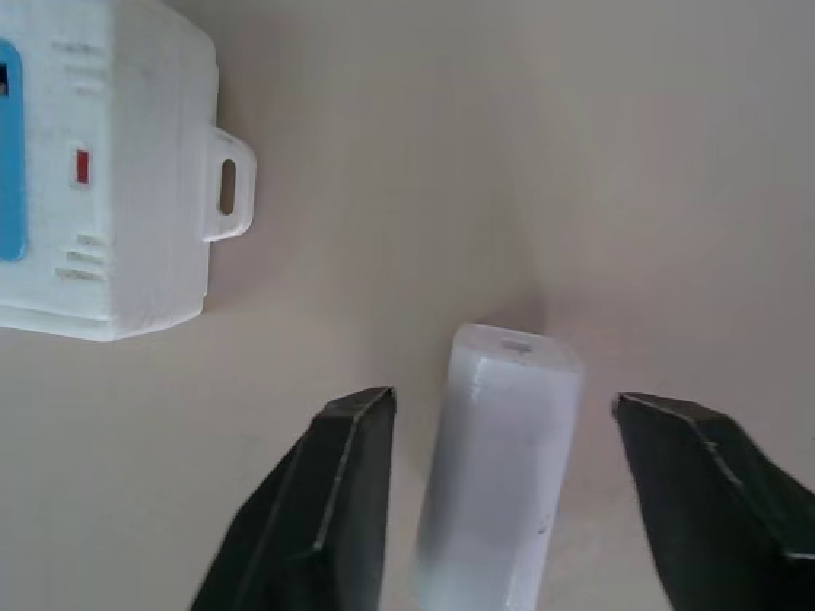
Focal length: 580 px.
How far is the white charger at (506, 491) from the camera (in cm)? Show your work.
True size: about 2.4 cm
Endpoints: (428, 477), (557, 501)
Size in pixels = sqrt((557 - 428)^2 + (501 - 477)^2) = 131 px
Distance = focal length * true size / size in pixels = 580 * 2.4 / 131 = 10.6 cm
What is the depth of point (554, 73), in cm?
12.5
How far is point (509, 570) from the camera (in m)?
0.11
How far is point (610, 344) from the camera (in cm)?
13.4
